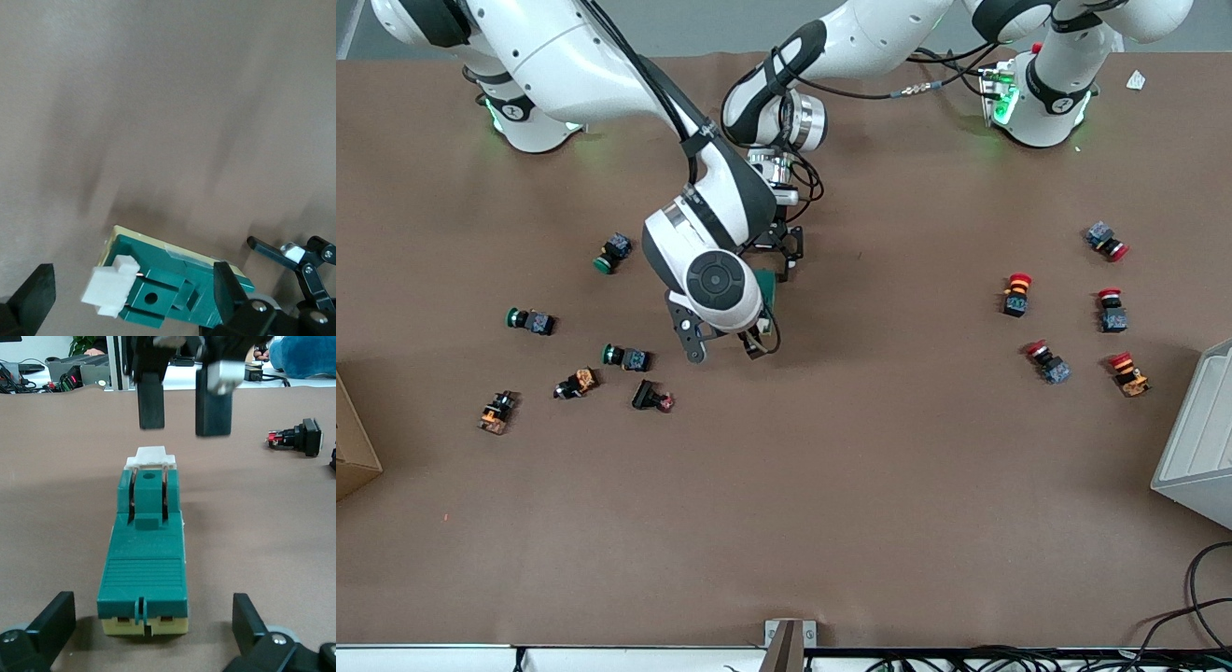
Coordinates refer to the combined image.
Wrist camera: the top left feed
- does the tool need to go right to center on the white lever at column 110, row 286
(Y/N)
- N
